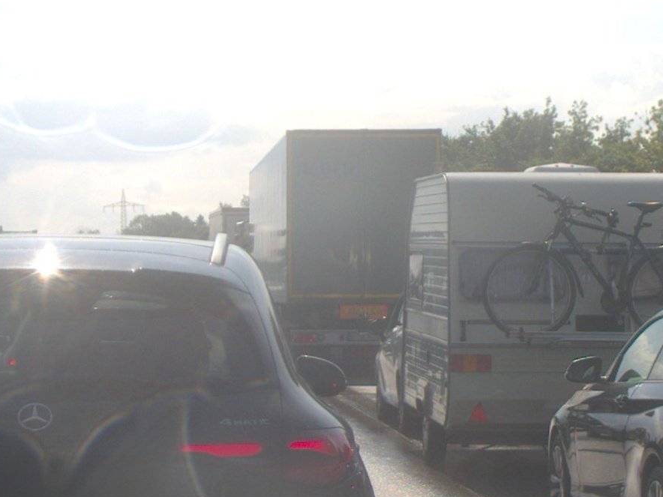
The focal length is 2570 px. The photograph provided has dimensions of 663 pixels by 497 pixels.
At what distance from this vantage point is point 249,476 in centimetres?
645

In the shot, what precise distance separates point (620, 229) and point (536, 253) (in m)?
0.69

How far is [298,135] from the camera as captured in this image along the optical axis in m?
41.9

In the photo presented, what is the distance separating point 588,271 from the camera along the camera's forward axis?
19323 mm

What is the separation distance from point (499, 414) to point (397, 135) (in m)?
22.7

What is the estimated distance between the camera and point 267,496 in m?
6.36

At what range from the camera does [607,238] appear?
65.0ft

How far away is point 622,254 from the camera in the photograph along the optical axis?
19636 millimetres

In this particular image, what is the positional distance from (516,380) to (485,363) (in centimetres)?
27

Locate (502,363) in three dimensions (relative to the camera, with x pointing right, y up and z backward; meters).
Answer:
(1.30, -0.87, -19.62)

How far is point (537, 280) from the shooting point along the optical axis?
1980cm

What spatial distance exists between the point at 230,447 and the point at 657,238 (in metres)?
13.7

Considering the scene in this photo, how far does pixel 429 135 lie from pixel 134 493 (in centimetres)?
3591

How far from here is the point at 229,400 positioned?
636 cm

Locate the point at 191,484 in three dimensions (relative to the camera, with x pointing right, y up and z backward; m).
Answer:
(-0.34, -0.58, -6.35)

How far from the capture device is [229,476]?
6.39 metres

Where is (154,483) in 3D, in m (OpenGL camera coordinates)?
(-0.44, -0.58, -6.37)
